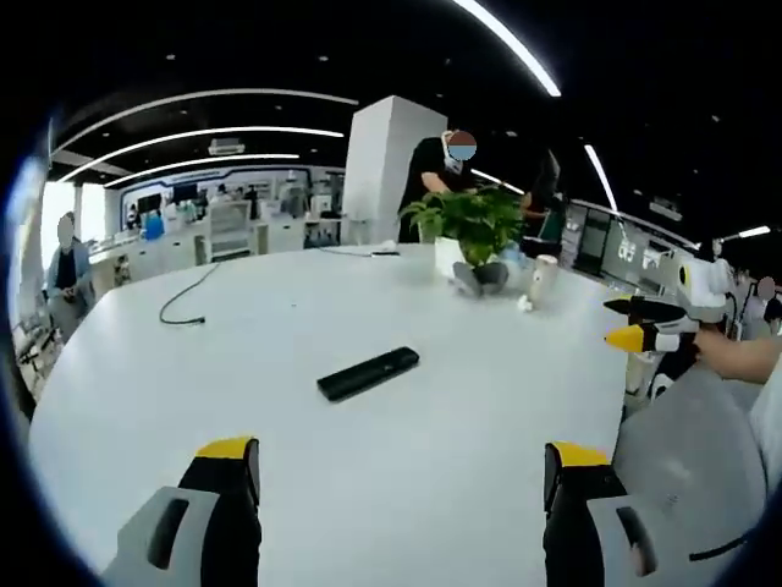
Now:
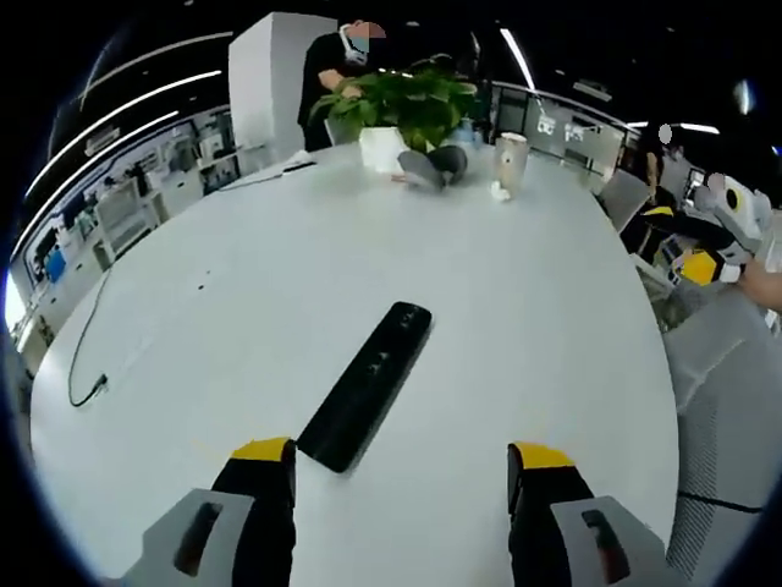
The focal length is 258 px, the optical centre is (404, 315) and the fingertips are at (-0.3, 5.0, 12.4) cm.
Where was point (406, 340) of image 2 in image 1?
[399, 364]
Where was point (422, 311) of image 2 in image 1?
[416, 356]
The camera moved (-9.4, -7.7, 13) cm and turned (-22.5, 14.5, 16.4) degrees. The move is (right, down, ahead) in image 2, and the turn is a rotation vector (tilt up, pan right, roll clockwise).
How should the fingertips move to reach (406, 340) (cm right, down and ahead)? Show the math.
Same point in image 1: (399, 364)
Lens distortion: small
With the camera's turn undone = (399, 364) rotated by (22.5, -14.5, -16.4) degrees = (332, 271)
Shift in x = 332 - 406 = -74 px
Pixels from centre = 332 - 404 = -72 px
Depth = (focal length * move right - pixels from centre * move ahead) / shift = (258 * (-9.4) - (-72) * 13) / (-74) = (-2425.2 - (-936)) / (-74) = -1489.2 / (-74) = 20.1 cm
Right of the camera = (x - centre x) * depth / focal length = (406 - 404) * 20.1 / 258 = 0.2 cm
Down from the camera = (y - centre y) * depth / focal length = (340 - 315) * 20.1 / 258 = 1.9 cm
From the fingertips = (right, down, depth) - fingertips = (0.2, 1.9, 20.1) - (-0.3, 5.0, 12.4) = (0.5, -3.1, 7.7) cm
Is that point where the fingertips would close? no
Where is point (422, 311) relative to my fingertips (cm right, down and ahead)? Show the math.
Same point in image 1: (416, 356)
Lens distortion: small
With the camera's turn undone = (416, 356) rotated by (22.5, -14.5, -16.4) degrees = (346, 258)
Shift in x = 346 - 422 = -76 px
Pixels from centre = 346 - 404 = -58 px
Depth = (focal length * move right - pixels from centre * move ahead) / shift = (258 * (-9.4) - (-58) * 13) / (-76) = (-2425.2 - (-754)) / (-76) = -1671.2 / (-76) = 22.0 cm
Right of the camera = (x - centre x) * depth / focal length = (422 - 404) * 22.0 / 258 = 1.5 cm
Down from the camera = (y - centre y) * depth / focal length = (311 - 315) * 22.0 / 258 = -0.3 cm
From the fingertips = (right, down, depth) - fingertips = (1.5, -0.3, 22.0) - (-0.3, 5.0, 12.4) = (1.8, -5.3, 9.6) cm
Is that point where the fingertips would close? no
